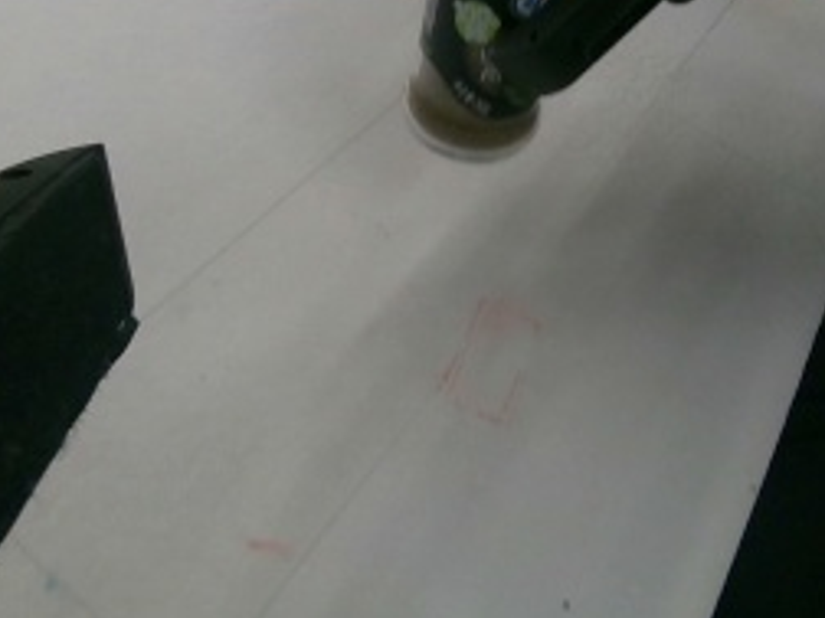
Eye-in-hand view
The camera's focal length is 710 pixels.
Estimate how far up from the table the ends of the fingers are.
14.0 cm.

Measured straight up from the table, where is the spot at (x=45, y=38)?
0.0 cm.

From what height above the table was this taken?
22.3 cm.

